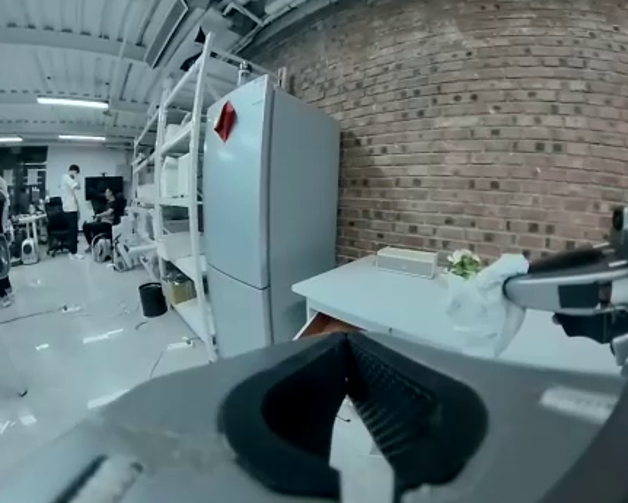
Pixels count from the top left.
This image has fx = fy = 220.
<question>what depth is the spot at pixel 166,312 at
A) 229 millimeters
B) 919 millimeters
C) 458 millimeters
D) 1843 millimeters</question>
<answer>D)</answer>
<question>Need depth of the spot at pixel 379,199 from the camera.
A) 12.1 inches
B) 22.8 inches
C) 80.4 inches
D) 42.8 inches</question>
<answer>D)</answer>
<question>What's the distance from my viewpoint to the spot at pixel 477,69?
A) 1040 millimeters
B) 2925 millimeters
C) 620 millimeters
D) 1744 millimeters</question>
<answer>C)</answer>
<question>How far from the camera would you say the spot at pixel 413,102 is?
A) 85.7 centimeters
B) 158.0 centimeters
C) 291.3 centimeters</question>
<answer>A)</answer>
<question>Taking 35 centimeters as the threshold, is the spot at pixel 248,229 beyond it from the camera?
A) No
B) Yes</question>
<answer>B)</answer>
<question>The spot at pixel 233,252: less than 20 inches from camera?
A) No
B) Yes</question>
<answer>A)</answer>
